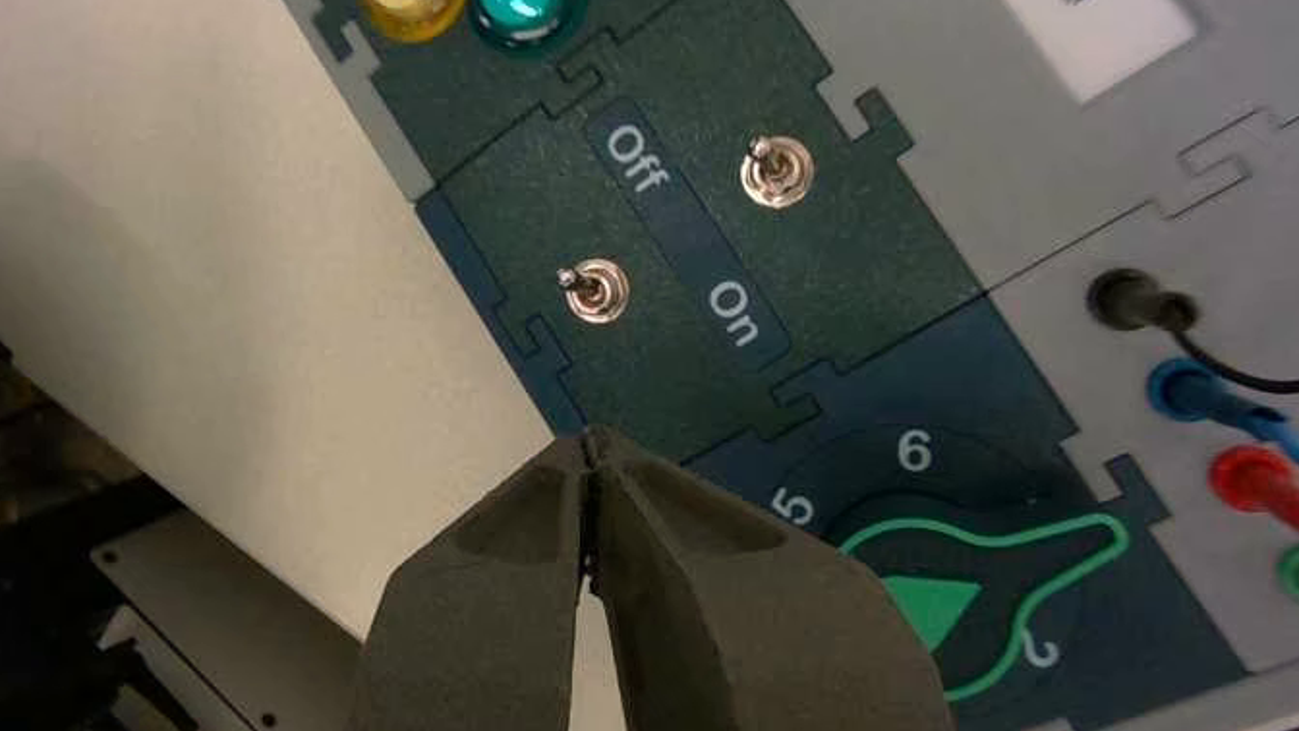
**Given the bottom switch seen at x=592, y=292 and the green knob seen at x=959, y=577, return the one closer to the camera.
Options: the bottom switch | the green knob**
the green knob

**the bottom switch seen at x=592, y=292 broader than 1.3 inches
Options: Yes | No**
No

